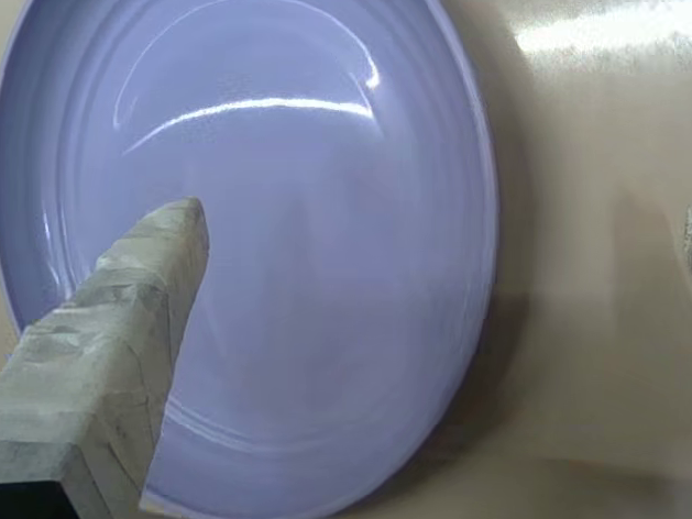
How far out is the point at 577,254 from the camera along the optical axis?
18.6cm

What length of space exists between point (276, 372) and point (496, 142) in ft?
0.352

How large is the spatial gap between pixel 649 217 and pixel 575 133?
2.9cm

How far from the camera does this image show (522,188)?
0.193m

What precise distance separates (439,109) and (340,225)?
4.8cm

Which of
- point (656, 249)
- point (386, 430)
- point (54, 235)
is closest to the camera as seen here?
point (656, 249)

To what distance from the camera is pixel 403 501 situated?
222mm

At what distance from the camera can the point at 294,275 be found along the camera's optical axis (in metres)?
0.236

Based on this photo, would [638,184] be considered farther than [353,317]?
No

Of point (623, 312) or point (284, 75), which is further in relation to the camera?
point (284, 75)

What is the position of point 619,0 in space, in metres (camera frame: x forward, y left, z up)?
(0.174, -0.069, 0.065)

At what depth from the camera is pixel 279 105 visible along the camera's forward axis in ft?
0.758

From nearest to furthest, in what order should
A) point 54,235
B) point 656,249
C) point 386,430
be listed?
point 656,249
point 386,430
point 54,235

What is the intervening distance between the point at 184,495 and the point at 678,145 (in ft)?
0.621

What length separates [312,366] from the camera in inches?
9.24

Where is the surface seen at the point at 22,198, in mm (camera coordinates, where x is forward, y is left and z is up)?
(278, 122, 23)

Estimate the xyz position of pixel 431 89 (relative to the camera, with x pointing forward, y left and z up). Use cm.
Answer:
(20.3, -2.5, 4.9)

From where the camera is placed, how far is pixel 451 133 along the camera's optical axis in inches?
7.92

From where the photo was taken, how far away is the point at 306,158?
228mm

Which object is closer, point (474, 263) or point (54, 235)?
point (474, 263)

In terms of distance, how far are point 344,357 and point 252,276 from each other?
0.143 ft

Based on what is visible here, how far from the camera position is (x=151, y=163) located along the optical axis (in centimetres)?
26.4

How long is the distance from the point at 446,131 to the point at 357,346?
0.073 meters
